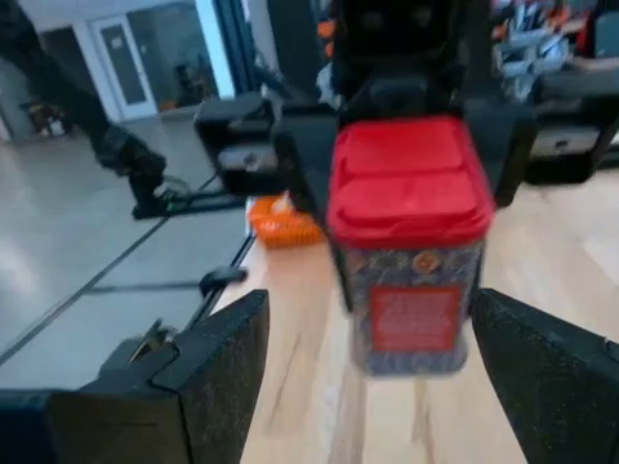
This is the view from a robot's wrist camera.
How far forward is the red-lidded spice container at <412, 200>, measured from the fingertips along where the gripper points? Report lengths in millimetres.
26

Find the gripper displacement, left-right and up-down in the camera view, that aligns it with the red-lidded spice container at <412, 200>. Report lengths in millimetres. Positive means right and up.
[14, 21]

